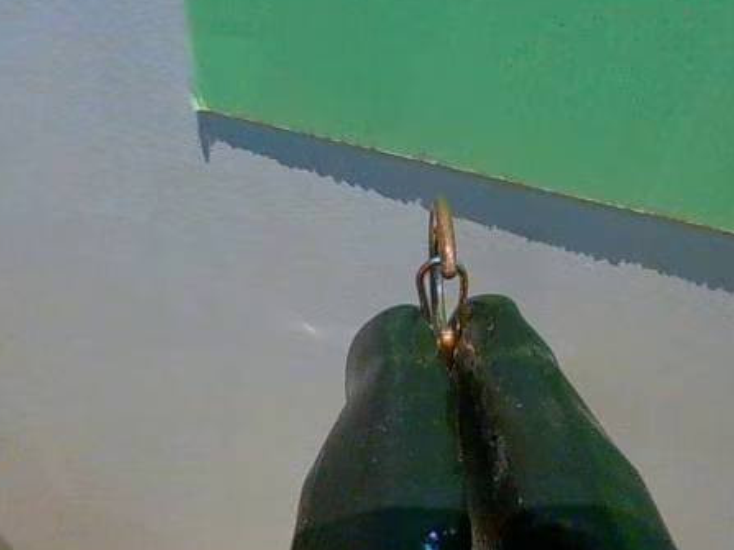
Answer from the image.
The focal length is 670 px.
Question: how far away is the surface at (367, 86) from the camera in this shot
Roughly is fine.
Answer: 0.23 m

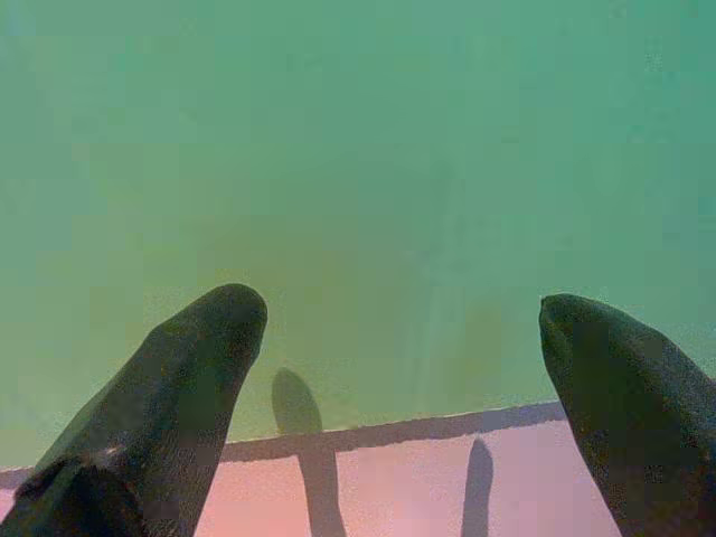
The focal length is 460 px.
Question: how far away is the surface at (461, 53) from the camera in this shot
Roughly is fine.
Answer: 0.11 m

